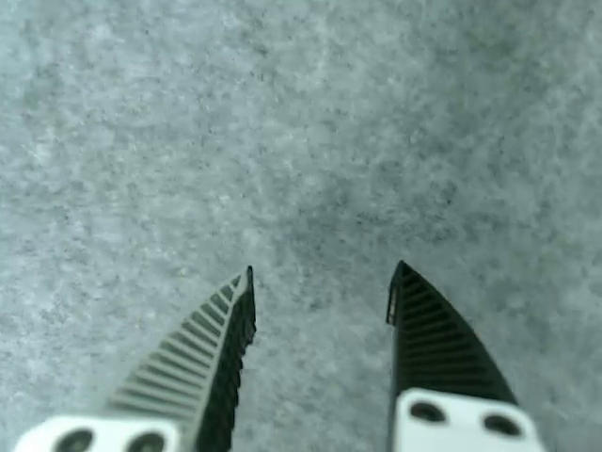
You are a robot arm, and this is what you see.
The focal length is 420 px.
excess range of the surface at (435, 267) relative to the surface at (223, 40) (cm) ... 2
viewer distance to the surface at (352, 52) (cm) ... 14
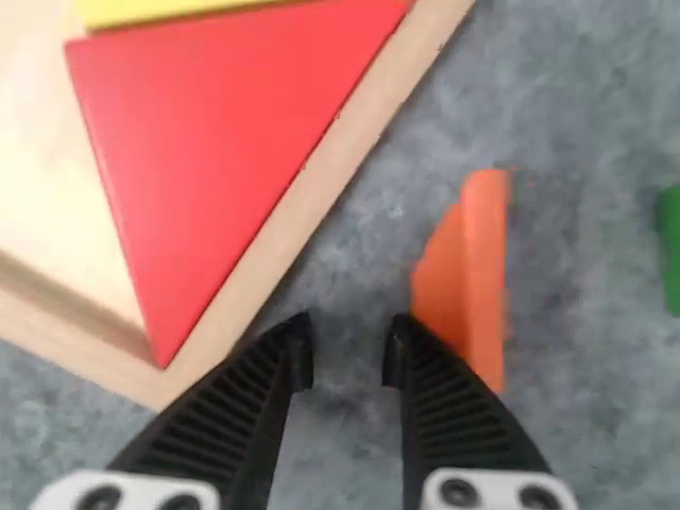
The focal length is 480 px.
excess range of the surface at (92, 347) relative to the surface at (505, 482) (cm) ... 3
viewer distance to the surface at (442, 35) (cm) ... 10
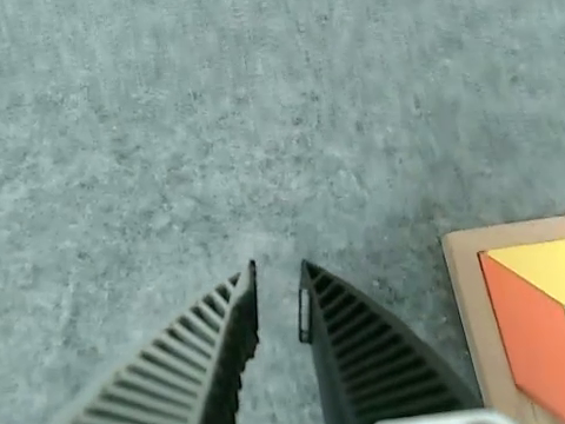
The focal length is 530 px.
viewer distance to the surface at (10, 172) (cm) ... 23
